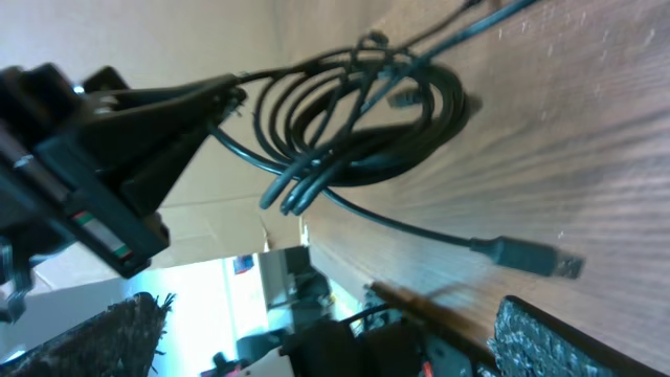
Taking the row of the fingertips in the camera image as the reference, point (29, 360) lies below it.
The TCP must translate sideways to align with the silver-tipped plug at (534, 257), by 0.153m right.
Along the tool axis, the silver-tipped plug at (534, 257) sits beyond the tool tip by 0.141m.
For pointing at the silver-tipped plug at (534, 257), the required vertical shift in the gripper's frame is down.
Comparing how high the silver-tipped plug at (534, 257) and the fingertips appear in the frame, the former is higher.
